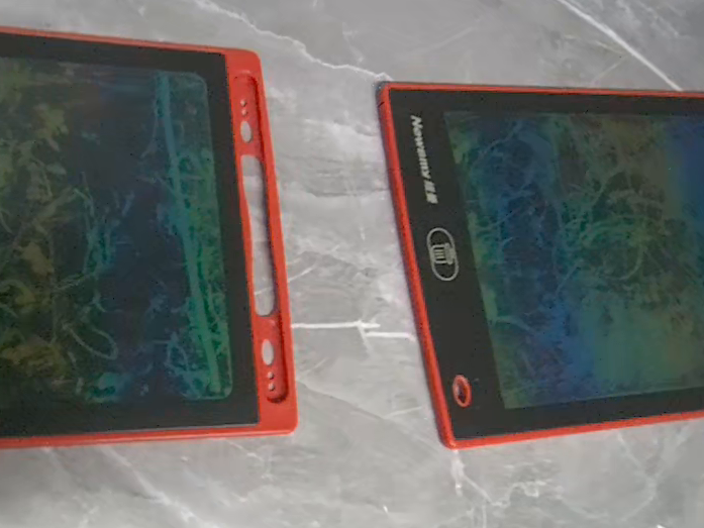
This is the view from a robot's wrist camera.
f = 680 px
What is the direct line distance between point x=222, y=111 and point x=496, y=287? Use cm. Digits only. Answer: 13.3
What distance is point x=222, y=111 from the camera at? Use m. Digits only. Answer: 0.270
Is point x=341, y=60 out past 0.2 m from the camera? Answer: yes
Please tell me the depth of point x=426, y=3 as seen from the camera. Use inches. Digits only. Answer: 13.5
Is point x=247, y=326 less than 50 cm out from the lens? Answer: yes
